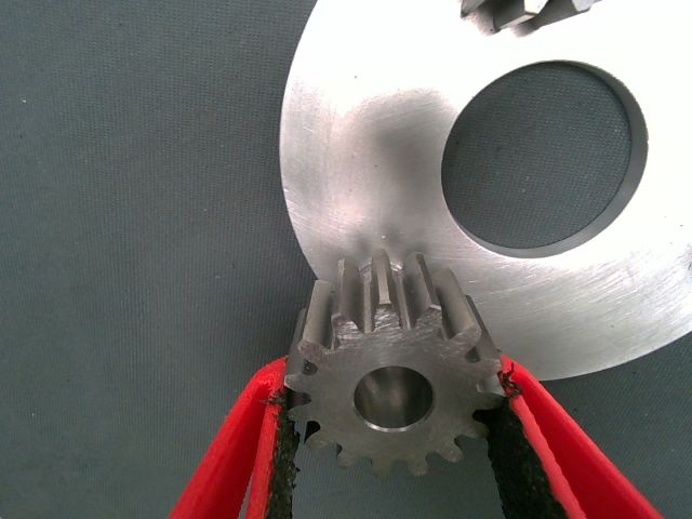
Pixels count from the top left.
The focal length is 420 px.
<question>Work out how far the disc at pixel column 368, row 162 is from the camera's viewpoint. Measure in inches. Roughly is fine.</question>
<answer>Roughly 4 inches.</answer>
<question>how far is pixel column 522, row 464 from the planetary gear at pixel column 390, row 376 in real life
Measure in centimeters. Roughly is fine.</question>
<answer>My estimate is 3 centimeters.</answer>
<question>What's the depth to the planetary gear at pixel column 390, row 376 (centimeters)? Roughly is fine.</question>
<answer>Approximately 9 centimeters.</answer>
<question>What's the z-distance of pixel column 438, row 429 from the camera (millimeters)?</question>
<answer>About 81 millimeters.</answer>
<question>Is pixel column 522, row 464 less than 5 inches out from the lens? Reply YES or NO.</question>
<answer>YES</answer>
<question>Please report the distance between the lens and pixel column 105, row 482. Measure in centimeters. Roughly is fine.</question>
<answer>Pixel column 105, row 482 sits about 19 centimeters away.</answer>
